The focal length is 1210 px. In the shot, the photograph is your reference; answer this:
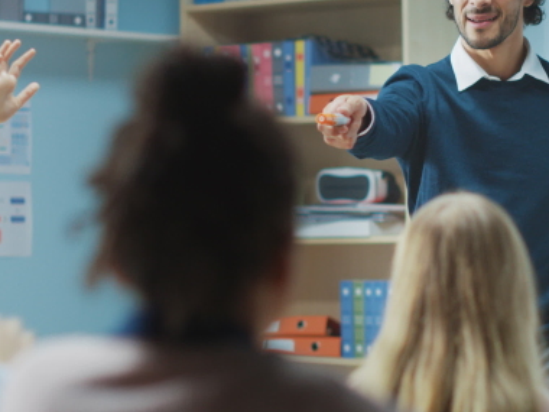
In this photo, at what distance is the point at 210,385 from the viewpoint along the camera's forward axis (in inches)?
31.2

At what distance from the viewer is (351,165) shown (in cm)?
459

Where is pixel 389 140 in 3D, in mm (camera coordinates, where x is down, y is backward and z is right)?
(-142, -2630, 250)

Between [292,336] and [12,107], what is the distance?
2.64 meters

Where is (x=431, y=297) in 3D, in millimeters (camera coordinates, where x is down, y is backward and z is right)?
(104, -1382, 180)

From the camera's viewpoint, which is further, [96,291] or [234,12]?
[234,12]

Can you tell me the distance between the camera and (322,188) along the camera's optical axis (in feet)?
14.1

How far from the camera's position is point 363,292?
426 centimetres

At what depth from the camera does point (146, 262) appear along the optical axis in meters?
0.84

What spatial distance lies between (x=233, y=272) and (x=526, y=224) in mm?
1896

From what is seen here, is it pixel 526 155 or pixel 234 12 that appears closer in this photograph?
pixel 526 155

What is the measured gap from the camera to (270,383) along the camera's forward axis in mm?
799

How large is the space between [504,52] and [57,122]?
2.06 metres

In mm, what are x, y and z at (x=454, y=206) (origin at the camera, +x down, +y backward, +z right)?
(0, -1400, 209)

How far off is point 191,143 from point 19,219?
3.51 meters

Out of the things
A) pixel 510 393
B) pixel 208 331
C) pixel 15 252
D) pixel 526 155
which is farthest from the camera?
pixel 15 252

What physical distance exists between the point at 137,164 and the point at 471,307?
628 millimetres

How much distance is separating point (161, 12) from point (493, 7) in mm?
2153

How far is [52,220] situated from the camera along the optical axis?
14.3 ft

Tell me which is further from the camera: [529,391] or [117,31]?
[117,31]

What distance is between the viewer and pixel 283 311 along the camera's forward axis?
91cm

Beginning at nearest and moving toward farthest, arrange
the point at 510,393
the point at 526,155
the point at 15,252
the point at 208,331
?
the point at 208,331
the point at 510,393
the point at 526,155
the point at 15,252

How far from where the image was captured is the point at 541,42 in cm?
414
